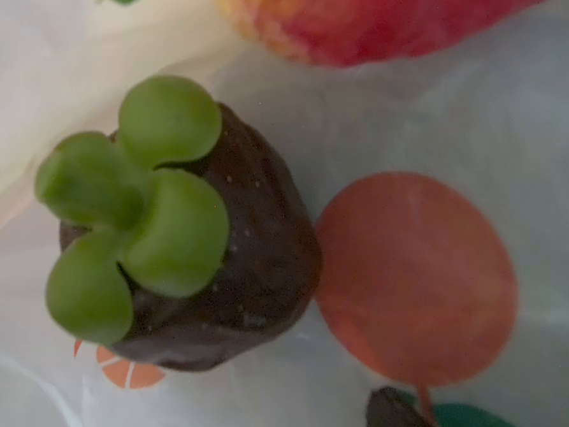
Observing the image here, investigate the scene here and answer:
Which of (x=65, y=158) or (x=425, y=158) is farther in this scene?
(x=425, y=158)

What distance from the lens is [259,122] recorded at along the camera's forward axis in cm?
12.7

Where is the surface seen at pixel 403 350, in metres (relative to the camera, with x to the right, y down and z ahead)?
(0.024, 0.027, 0.106)

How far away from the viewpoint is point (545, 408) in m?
0.10

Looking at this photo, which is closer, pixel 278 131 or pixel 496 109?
pixel 496 109

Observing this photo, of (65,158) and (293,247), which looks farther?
(293,247)

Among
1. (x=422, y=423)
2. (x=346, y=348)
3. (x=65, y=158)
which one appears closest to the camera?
(x=65, y=158)

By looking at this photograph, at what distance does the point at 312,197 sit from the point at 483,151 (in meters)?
0.04

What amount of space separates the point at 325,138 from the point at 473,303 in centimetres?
4.5

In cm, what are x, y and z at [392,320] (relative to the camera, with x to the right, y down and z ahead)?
(2.2, 2.1, 10.8)

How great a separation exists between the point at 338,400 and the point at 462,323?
3.5 cm

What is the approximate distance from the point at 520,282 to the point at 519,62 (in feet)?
0.13

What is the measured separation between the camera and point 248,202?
0.294ft

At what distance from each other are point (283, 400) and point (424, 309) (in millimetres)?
46

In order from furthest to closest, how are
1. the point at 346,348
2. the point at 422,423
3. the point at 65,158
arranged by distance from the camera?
the point at 346,348
the point at 422,423
the point at 65,158

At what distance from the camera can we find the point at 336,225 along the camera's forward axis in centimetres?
11.4

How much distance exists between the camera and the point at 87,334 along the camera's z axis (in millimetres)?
78

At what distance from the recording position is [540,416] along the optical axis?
0.10 m

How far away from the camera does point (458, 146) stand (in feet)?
0.33

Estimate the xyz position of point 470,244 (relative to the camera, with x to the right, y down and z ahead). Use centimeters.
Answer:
(3.5, 0.5, 9.9)

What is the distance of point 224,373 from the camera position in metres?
0.13

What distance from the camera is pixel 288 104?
12.1 cm
